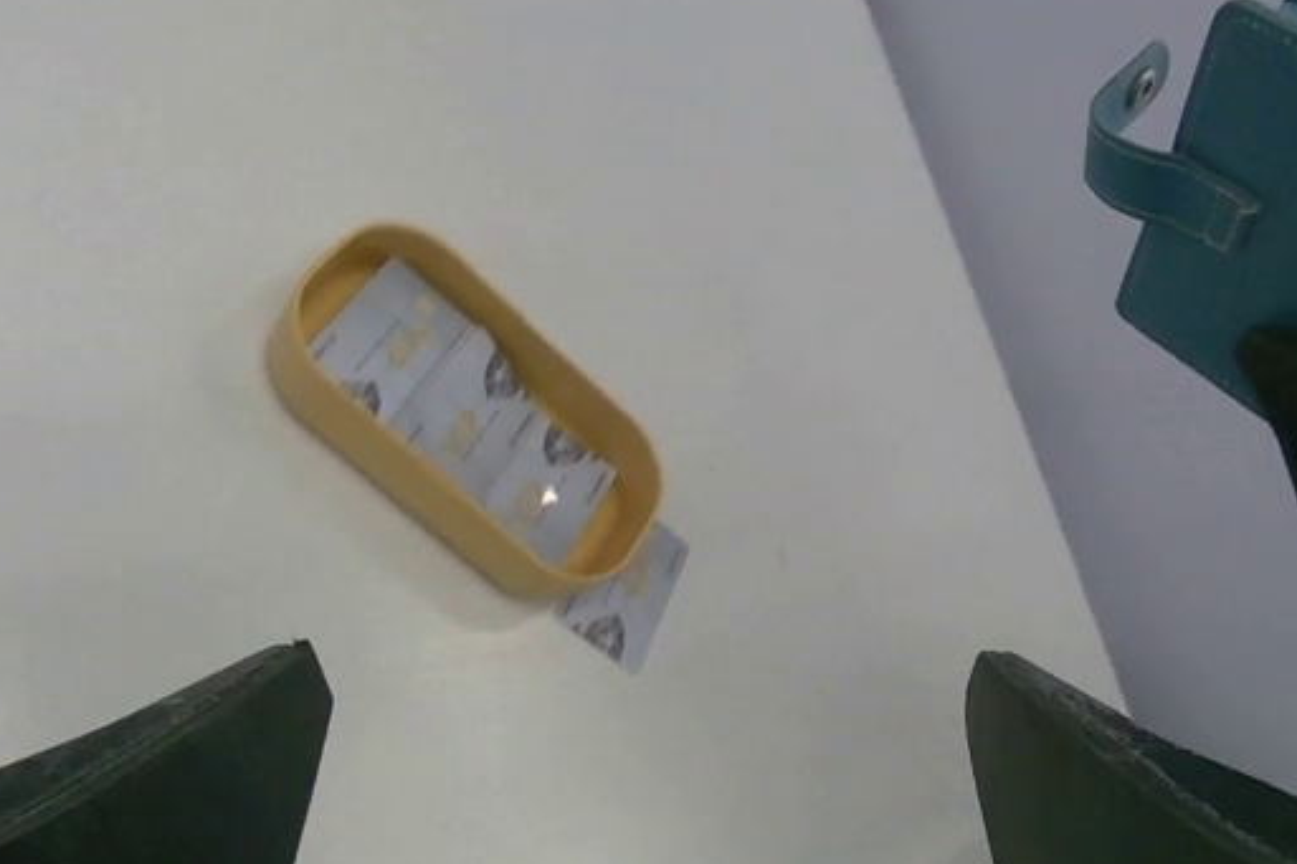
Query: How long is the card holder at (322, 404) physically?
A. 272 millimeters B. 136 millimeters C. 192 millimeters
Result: C. 192 millimeters
